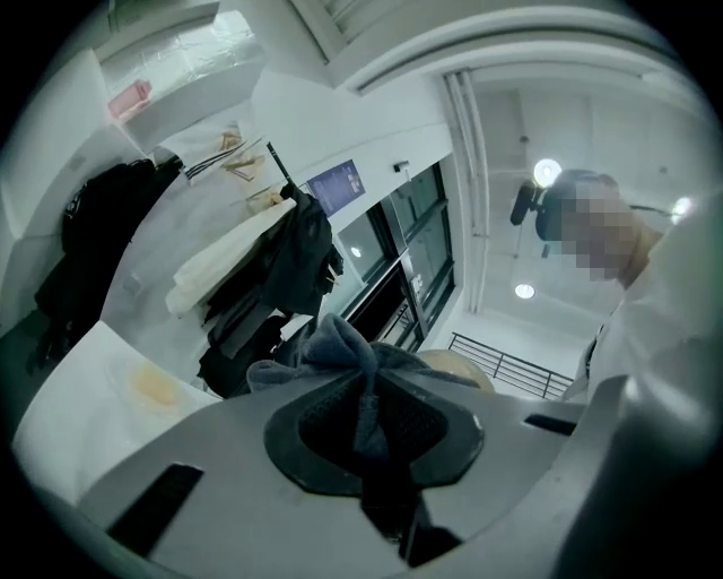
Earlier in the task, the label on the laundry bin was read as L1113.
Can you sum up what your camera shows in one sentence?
A gripper holds a bunched dark blue-grey cloth in a white room with clothes hanging nearby and a person with a blurred face at the right.
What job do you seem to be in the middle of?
Handling clothes or cloth, perhaps tidying laundry
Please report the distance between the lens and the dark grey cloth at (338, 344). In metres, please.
0.10m
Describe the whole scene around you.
A grey gripper with black parts is in the foreground, with a dark blue-grey cloth bunched at its tip. Dark and pale garments hang to the left against white surfaces, near dark-framed windows and a purple poster. On the right is a person with a pixelated face wearing something dark on their head, under a ceiling with round lights.
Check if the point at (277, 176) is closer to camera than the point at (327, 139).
yep
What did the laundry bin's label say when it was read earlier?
L1113
